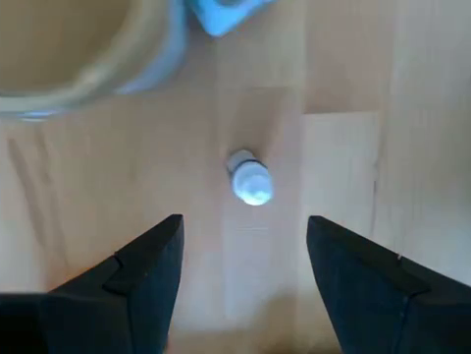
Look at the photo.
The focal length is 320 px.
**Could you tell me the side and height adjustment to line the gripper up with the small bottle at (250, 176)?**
0.3 cm right / 0.4 cm up

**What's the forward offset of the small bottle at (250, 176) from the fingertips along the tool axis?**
3.9 cm

